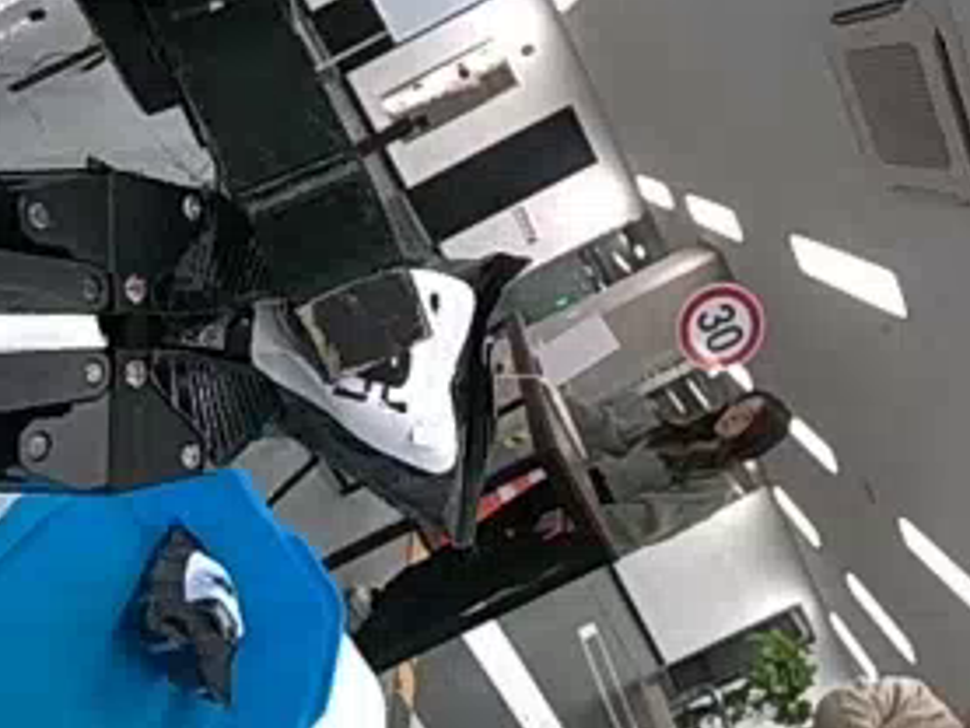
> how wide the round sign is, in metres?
0.4
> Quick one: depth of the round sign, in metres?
3.9
